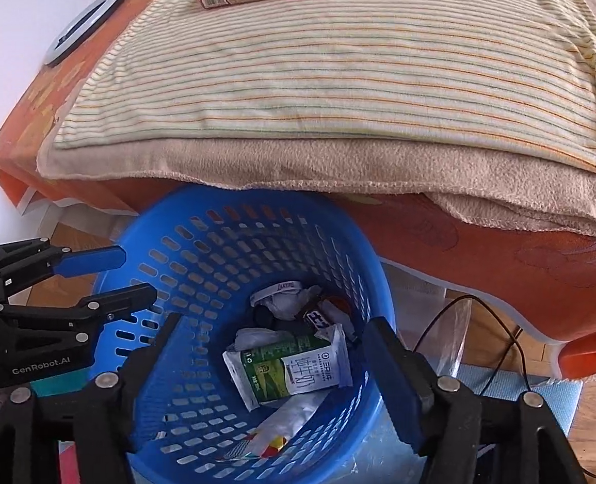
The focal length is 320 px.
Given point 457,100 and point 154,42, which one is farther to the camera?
point 154,42

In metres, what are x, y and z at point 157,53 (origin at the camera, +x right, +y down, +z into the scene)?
(-0.135, -0.186, 0.250)

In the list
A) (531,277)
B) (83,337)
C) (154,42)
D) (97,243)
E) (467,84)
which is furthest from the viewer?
(97,243)

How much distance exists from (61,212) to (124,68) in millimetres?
697

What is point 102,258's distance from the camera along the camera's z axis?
210 millimetres

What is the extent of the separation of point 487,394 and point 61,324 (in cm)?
46.9

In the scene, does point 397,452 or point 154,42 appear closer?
point 154,42

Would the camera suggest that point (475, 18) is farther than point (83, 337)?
Yes

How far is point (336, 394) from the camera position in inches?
14.01

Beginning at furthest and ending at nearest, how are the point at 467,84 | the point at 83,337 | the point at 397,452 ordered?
the point at 397,452, the point at 467,84, the point at 83,337

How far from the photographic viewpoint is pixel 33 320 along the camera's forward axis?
12.5 cm

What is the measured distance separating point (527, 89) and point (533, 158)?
0.053 m

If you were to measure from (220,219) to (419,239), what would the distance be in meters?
0.179

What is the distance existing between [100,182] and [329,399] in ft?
1.225

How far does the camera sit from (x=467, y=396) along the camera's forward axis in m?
0.066

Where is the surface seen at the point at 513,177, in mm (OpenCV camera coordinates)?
(108, -31, 130)

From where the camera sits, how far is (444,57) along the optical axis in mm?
162

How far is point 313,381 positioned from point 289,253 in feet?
0.531

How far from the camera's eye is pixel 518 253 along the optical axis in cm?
17.3

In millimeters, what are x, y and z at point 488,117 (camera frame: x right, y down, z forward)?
(103, -65, 139)

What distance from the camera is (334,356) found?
0.363 meters

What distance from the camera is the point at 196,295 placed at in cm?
36.3

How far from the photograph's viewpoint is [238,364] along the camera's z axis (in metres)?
0.373
